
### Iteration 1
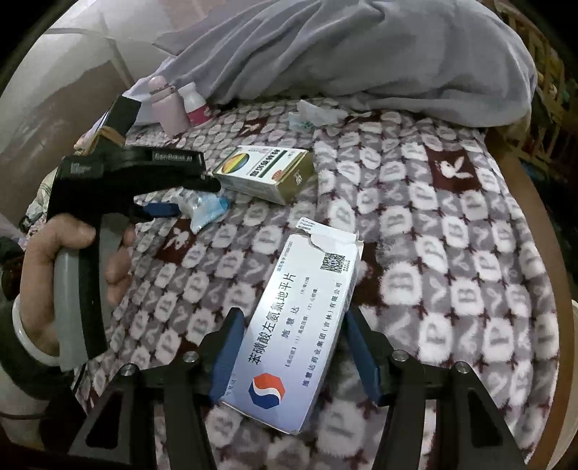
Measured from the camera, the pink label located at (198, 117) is 37.3 cm away.

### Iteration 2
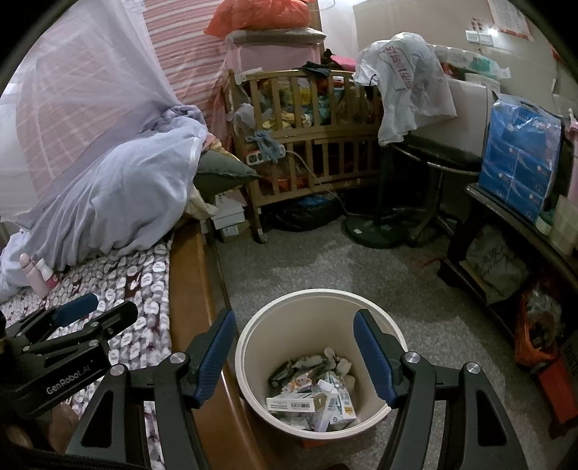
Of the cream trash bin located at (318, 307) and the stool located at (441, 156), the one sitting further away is the stool.
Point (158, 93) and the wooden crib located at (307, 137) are 66.7 cm apart.
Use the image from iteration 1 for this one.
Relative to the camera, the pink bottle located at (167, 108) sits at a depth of 36.1 cm.
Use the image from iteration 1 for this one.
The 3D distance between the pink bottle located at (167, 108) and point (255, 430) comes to 56.5 cm.
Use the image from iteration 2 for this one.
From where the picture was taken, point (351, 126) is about 93.3 cm away.
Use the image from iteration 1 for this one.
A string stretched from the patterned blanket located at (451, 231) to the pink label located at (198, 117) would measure 47.9 cm.
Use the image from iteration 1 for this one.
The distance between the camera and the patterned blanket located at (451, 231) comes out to 13.2 cm.
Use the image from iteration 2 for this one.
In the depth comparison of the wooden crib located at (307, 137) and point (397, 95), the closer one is point (397, 95).
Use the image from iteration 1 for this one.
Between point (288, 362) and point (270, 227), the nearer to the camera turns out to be point (288, 362).
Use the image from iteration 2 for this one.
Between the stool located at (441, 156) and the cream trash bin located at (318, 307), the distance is 77.9 cm.
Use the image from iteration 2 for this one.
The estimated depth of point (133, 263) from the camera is 38.0 cm.
